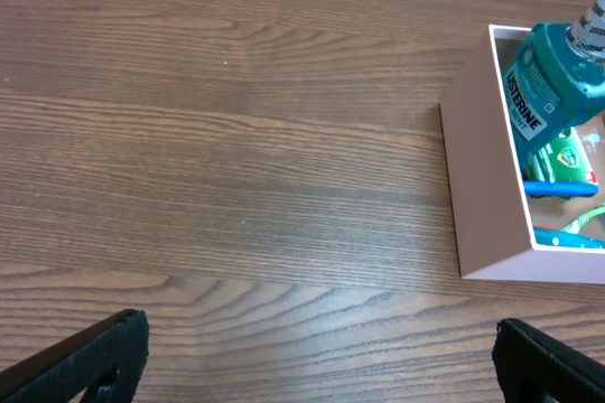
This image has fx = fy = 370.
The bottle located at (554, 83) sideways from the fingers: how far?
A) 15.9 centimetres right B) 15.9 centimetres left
A
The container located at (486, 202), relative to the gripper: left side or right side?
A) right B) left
A
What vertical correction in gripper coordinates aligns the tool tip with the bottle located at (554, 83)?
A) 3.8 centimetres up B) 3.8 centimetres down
A
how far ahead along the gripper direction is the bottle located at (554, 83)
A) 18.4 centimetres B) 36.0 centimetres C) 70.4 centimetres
A
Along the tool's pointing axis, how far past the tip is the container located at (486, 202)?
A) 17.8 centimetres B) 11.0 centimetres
A
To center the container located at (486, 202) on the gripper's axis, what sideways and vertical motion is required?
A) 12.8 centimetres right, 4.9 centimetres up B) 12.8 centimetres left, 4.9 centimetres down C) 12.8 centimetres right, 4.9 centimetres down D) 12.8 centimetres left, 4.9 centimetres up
C
